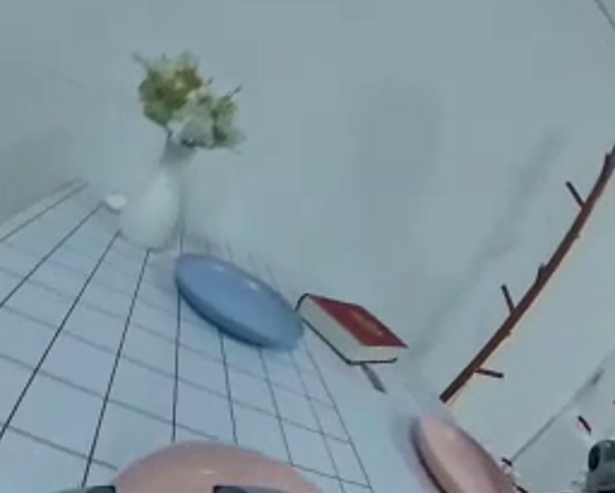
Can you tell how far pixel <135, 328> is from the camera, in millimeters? The distance from the camera to pixel <135, 328> is 373 mm.
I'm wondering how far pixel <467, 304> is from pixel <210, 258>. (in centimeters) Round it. Going straight from pixel <210, 258> to pixel <467, 304> covers 97 cm.
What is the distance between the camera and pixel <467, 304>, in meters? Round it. Pixel <467, 304> lies at roughly 1.27 m from the camera.
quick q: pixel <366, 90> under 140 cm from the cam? yep
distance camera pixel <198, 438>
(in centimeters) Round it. The distance from the camera to pixel <198, 438> is 28 cm.
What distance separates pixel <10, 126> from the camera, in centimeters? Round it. From where the picture was taken, pixel <10, 126> is about 70 cm away.
